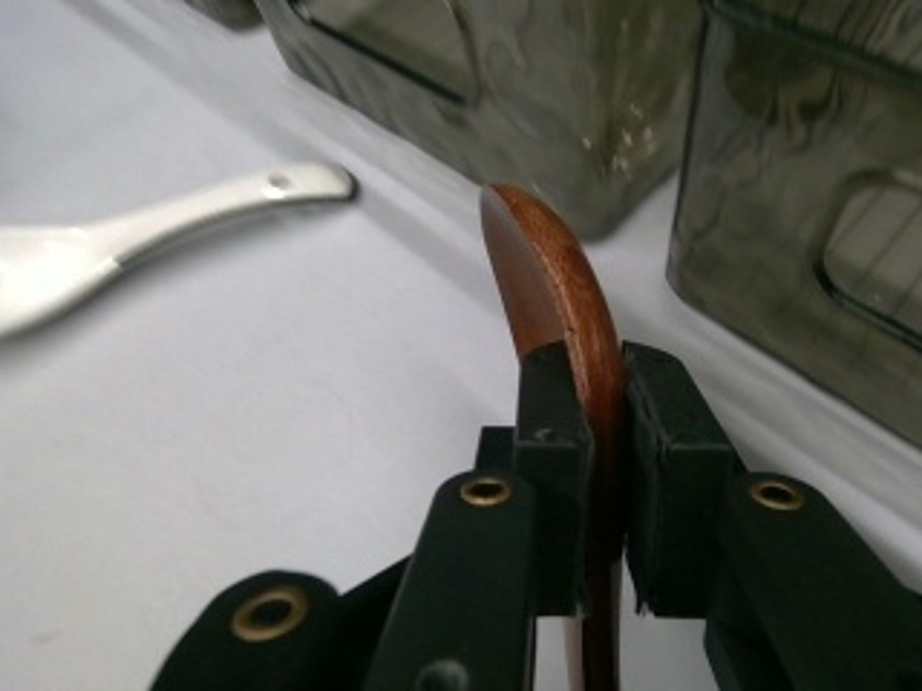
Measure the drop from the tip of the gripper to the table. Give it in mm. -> 35 mm
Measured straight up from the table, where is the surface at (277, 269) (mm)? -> 0 mm
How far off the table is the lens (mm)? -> 135 mm
